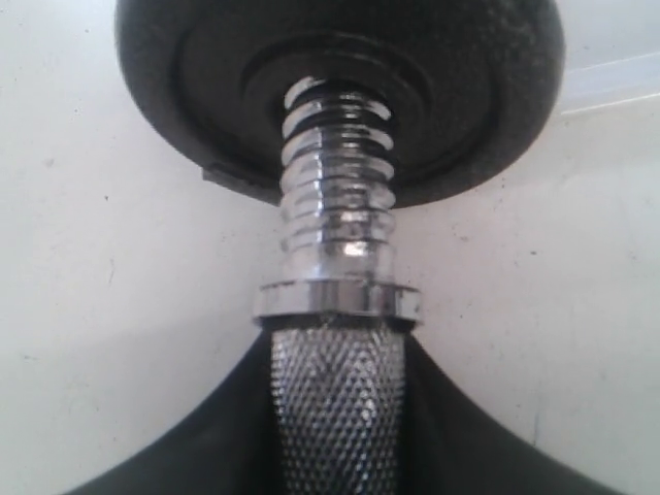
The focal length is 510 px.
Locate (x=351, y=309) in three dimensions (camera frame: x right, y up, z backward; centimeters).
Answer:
(0.4, -1.3, -8.0)

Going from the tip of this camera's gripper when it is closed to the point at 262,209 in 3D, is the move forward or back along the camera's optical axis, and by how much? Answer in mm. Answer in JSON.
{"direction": "forward", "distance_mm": 40}

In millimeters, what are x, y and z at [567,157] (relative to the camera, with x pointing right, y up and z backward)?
(67, 19, -144)

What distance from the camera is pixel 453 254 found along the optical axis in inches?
5.60

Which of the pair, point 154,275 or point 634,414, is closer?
point 634,414

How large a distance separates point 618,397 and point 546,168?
0.062m

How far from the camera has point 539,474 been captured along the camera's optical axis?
62mm

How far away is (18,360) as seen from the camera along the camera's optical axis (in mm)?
164

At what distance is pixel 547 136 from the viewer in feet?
0.482

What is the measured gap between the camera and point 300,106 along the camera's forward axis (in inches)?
3.54

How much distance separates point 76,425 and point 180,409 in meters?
0.034

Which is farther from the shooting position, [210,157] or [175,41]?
[210,157]

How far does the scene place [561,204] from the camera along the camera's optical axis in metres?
0.139

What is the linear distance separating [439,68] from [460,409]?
0.182ft

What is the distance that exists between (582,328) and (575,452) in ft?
0.097

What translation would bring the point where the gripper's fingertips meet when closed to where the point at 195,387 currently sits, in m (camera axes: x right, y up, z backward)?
(-0.040, -0.015, -0.027)

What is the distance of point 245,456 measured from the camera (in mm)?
68

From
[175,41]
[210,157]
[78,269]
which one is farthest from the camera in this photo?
[78,269]

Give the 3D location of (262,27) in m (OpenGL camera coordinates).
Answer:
(-0.010, 0.031, -0.080)

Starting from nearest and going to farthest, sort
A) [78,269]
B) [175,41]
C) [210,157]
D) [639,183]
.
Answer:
[175,41] → [210,157] → [639,183] → [78,269]

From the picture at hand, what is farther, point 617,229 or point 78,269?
point 78,269

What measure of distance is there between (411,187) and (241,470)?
7.9 cm

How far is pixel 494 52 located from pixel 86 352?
0.144 m

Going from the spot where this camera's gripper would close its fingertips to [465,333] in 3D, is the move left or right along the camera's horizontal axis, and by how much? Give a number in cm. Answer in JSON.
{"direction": "right", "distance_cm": 3.5}

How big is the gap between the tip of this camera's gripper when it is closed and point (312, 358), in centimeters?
4.1

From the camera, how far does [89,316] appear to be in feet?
0.533

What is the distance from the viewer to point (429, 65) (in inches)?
3.36
